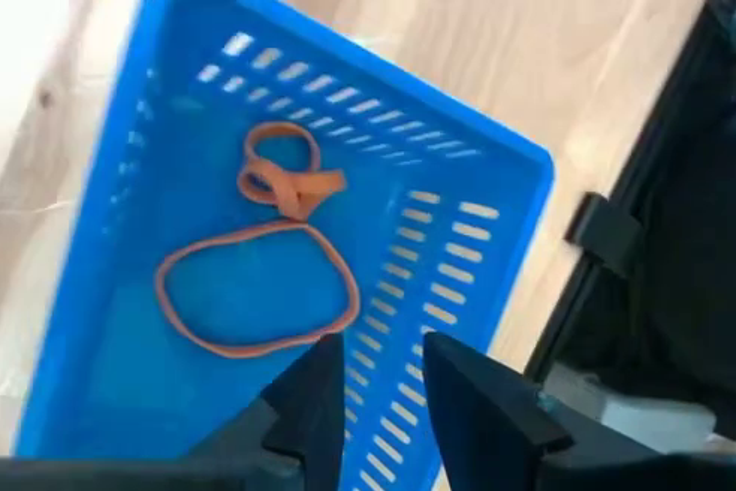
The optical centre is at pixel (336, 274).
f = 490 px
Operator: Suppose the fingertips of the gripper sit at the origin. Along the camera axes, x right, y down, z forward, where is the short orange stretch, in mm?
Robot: -22, -45, 44
